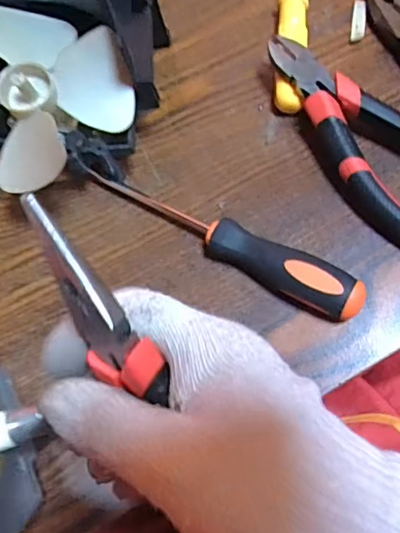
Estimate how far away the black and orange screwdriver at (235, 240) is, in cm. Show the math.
Opposite edges: (81, 167), (364, 305)
True size across the view ≈ 18.1 cm
Size in pixels = √((364 - 81)² + (305 - 167)²) = 315 px
Focal length ≈ 550 px
Depth = focal length × true size / size in pixels = 550 × 18.1 / 315 = 31.6 cm
